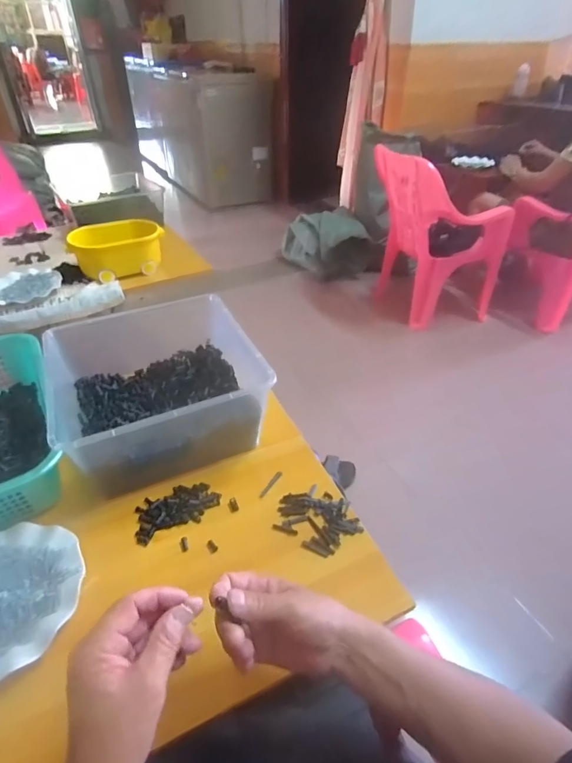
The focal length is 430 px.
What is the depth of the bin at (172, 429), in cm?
70.9
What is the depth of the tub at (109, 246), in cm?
116.9
